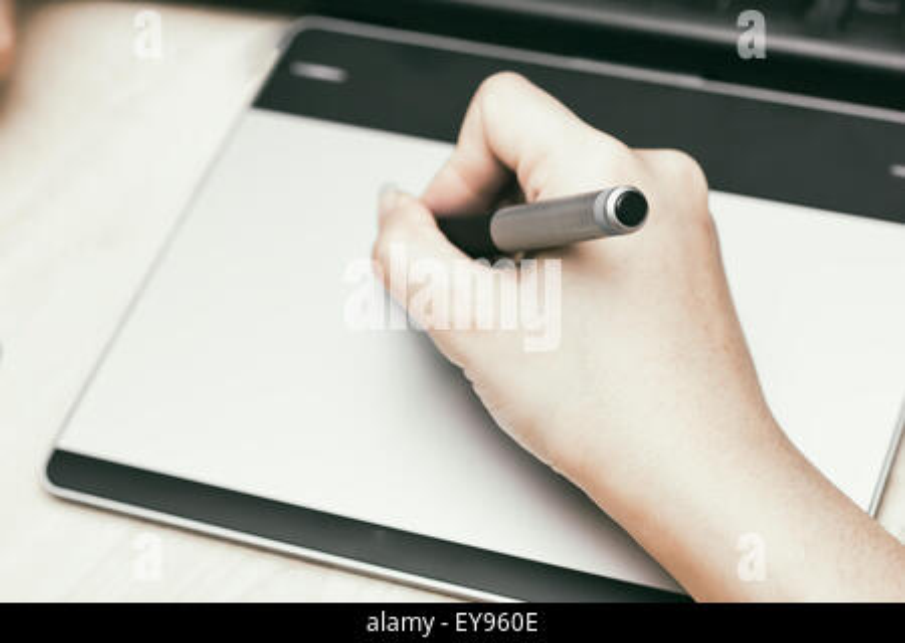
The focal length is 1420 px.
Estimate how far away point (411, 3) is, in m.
0.471
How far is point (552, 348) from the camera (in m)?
0.359
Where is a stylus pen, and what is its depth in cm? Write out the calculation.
Pixel: (548, 222)
Edge pixels: (449, 238), (646, 207)
Apparent size = sqrt((646 - 449)^2 + (238 - 207)^2) = 199 px
True size ≈ 4.8 cm
Distance = focal length * true size / apparent size = 1420 * 4.8 / 199 = 34.3 cm
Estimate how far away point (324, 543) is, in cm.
37.0
